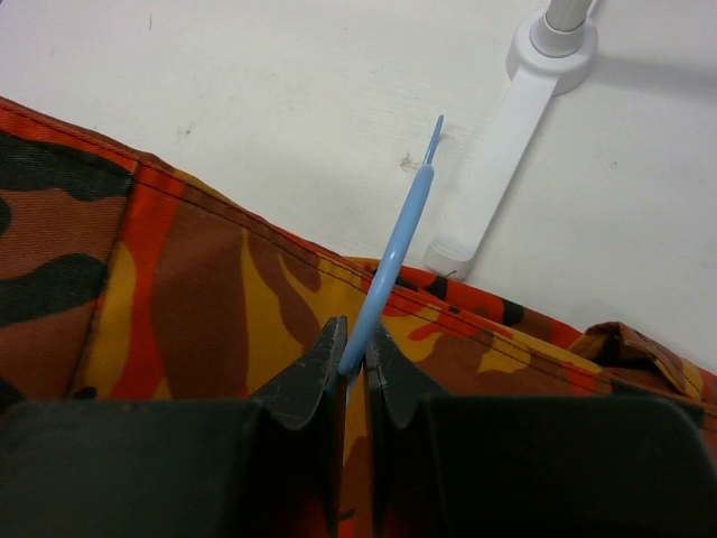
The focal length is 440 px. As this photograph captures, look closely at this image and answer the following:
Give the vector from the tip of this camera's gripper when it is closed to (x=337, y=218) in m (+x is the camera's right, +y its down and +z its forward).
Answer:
(-0.013, -0.058, 0.182)

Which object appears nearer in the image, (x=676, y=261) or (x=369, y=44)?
(x=676, y=261)

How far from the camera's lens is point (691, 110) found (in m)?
0.301

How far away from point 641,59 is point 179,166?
1.198 ft

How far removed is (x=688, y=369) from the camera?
24.4cm

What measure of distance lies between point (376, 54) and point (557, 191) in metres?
0.182

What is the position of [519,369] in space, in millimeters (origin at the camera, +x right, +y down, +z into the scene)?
(89, 55, 239)

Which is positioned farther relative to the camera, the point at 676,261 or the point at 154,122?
the point at 154,122

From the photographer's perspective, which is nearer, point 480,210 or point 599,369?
point 599,369

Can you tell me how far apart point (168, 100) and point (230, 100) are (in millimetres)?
60

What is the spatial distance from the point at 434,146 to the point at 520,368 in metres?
0.172

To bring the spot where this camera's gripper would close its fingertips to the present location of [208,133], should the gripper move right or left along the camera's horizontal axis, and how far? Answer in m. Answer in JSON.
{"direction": "left", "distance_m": 0.123}

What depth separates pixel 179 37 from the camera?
1.332 ft

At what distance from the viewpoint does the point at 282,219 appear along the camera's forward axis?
1.112ft

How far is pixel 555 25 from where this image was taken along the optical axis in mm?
285

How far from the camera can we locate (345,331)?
13.7cm

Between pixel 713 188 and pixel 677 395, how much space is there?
14.8cm

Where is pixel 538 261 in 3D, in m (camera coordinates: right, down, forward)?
(0.123, -0.004, 0.295)

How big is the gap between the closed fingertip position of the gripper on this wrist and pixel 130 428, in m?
0.118

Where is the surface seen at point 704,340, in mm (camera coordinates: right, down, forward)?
(213, 44, 265)

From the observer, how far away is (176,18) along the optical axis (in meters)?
0.413

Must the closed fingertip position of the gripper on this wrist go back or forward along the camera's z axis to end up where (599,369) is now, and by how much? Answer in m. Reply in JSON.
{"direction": "forward", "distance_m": 0.091}

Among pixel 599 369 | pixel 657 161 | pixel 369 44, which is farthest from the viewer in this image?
pixel 369 44

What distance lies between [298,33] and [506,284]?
0.277 metres

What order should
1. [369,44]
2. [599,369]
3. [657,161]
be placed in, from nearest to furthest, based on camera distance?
[599,369], [657,161], [369,44]

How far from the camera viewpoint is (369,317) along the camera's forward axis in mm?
117

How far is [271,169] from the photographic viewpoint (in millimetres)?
352
